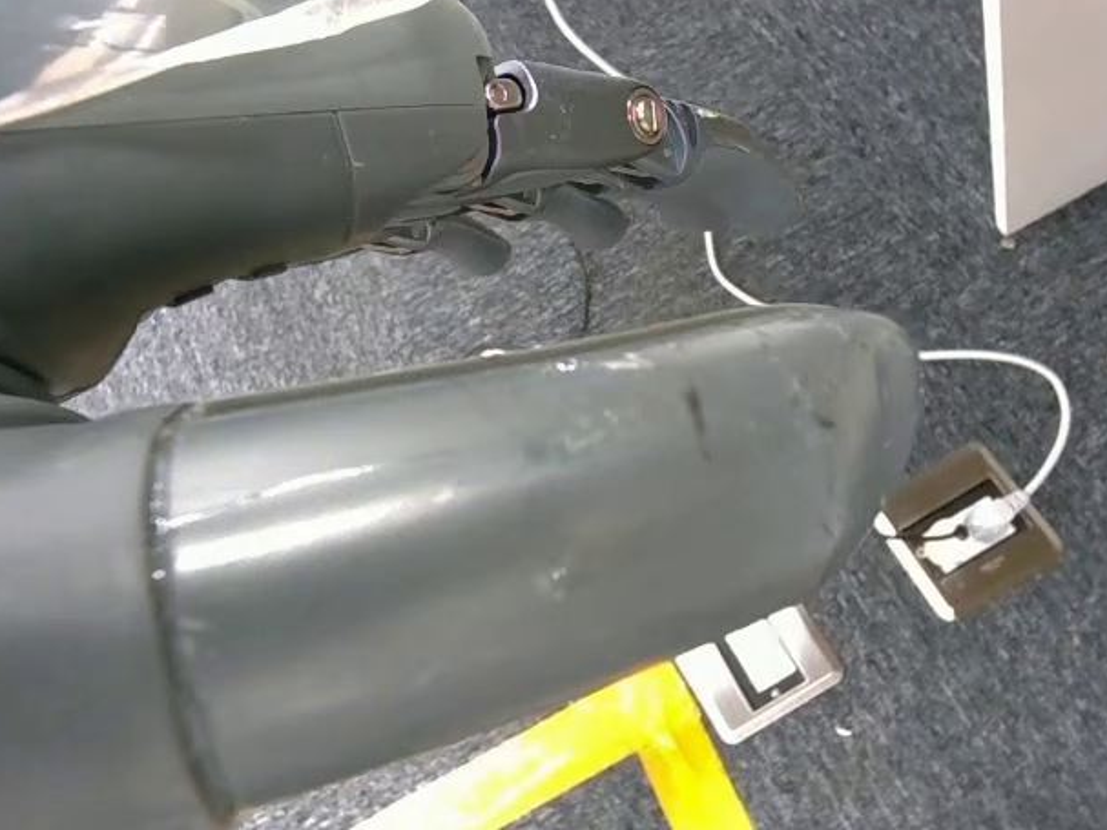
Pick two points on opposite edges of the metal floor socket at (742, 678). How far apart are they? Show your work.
Actual size ≈ 11.9 cm
Opposite edges: (701, 704), (820, 633)
Size in the image = √((820 - 701)² + (704 - 633)²) = 139 px
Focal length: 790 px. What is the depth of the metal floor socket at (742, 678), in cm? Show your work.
Distance from the camera = focal length × actual size / size in the image = 790 × 11.9 / 139 = 67.6 cm
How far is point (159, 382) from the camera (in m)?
0.90
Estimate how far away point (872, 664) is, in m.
0.66
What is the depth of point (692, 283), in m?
0.82
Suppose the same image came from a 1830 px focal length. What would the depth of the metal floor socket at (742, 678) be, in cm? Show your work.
Distance from the camera = focal length × actual size / size in the image = 1830 × 11.9 / 139 = 156.7 cm
